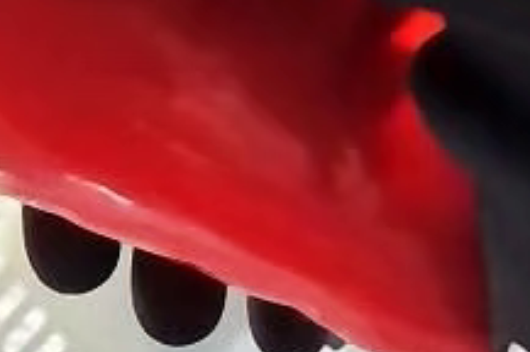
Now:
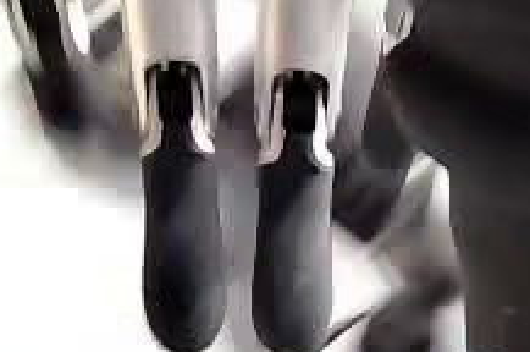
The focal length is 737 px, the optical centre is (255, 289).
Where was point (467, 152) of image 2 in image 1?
on the gripper
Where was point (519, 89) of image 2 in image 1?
on the gripper
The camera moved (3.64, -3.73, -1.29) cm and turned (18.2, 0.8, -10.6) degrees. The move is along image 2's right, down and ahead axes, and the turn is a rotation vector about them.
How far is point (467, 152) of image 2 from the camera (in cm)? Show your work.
In image 1: it moves with the camera, so can't triangulate
Depth by eye ≈ 6.3 cm
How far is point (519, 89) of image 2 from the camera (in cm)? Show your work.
In image 1: it moves with the camera, so can't triangulate
Depth by eye ≈ 5.9 cm
